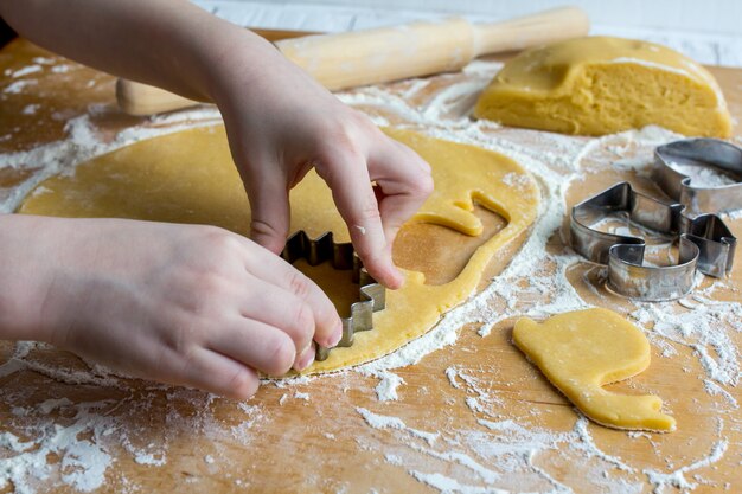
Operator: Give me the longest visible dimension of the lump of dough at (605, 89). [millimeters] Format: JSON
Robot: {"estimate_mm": 139}
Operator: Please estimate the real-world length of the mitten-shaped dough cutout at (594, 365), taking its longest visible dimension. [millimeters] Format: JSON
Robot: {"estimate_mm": 86}
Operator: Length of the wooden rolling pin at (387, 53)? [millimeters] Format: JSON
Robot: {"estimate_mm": 313}
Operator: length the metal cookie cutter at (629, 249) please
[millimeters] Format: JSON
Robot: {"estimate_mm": 84}
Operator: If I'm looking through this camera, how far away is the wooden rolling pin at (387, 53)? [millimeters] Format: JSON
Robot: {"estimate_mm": 826}
